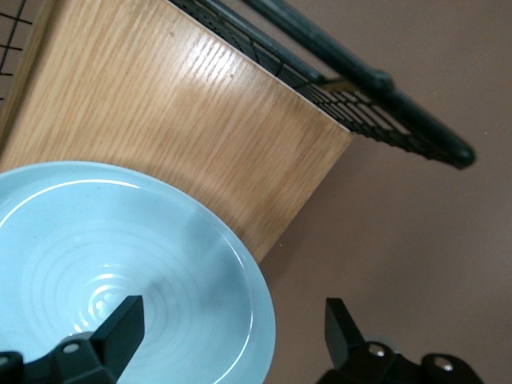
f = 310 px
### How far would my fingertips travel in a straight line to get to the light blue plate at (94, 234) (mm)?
84

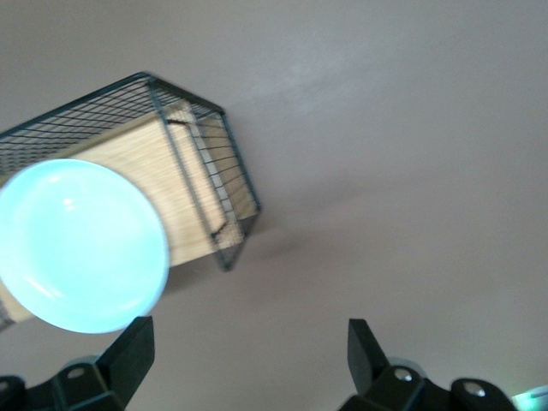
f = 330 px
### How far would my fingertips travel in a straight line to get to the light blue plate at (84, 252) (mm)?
268

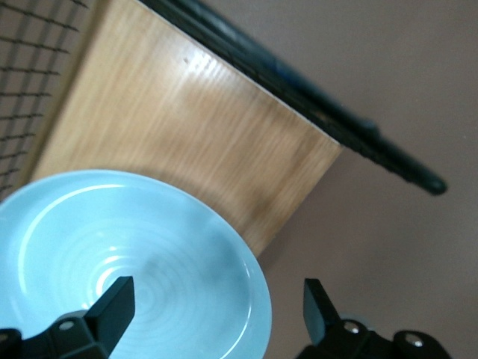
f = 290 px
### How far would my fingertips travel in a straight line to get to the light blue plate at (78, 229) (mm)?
94

